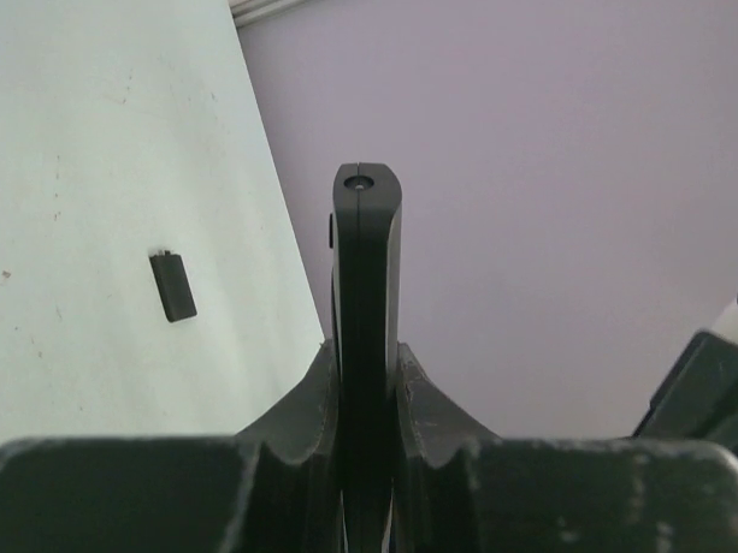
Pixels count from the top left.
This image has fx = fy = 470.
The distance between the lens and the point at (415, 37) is 77.5 cm.
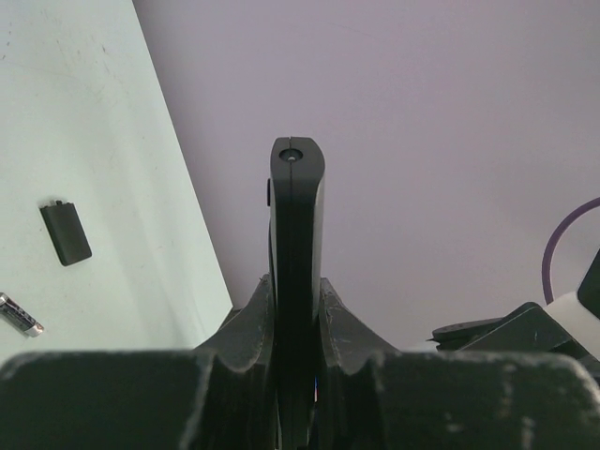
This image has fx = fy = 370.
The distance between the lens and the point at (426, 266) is 78.3 cm.
